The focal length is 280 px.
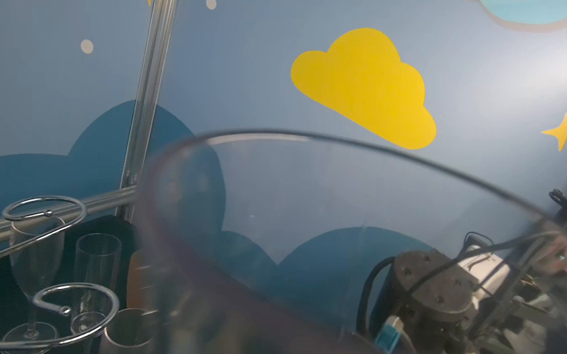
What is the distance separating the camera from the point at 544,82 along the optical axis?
0.560 metres

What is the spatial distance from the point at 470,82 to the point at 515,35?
10.6cm

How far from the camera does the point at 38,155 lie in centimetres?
61.2

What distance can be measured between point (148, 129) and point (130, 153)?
0.082 metres

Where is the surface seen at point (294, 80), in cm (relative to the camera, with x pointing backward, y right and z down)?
(-70.0, 2.9, -20.9)

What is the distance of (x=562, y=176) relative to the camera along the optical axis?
1.860ft

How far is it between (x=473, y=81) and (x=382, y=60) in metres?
0.197

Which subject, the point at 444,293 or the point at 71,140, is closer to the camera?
the point at 444,293

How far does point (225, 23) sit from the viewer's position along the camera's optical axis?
2.386 ft

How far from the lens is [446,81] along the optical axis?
1.997 feet

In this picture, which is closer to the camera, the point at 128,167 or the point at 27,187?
the point at 27,187

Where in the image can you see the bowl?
[341,249]

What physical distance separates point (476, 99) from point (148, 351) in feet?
2.371

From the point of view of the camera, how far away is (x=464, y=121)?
0.607 meters

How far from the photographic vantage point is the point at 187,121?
31.33 inches

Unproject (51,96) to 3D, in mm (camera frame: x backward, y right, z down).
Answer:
(-597, -445, -141)

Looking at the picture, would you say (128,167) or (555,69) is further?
(128,167)

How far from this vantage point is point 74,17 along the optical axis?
1.920 ft
